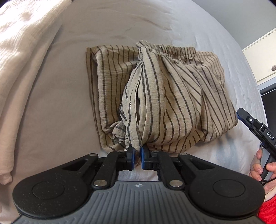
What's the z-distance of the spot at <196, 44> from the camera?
363 mm.
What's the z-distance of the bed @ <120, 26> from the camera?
243 mm.
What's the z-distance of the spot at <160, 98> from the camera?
131 mm.
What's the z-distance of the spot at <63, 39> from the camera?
178 mm.
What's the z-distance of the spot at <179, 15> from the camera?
393 mm.
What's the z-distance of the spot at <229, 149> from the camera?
294 mm.
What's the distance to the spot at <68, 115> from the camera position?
158 mm.
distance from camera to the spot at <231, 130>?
320 mm.
